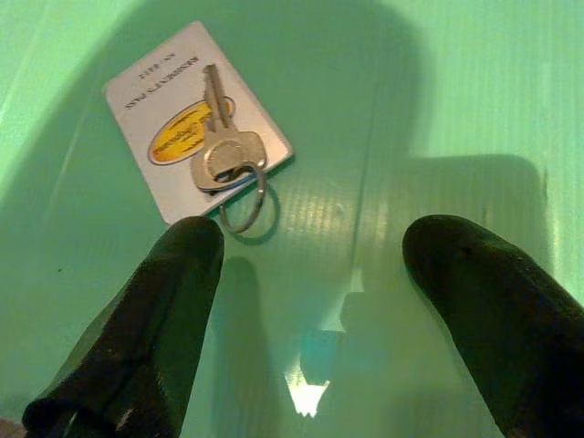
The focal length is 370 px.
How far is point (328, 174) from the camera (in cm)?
11.9
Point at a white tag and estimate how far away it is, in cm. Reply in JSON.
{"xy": [159, 107], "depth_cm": 14.2}
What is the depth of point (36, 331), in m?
0.127
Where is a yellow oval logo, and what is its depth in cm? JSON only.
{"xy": [179, 139], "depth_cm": 13.4}
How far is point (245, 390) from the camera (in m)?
0.107
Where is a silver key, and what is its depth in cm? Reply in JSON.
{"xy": [228, 148], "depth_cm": 12.5}
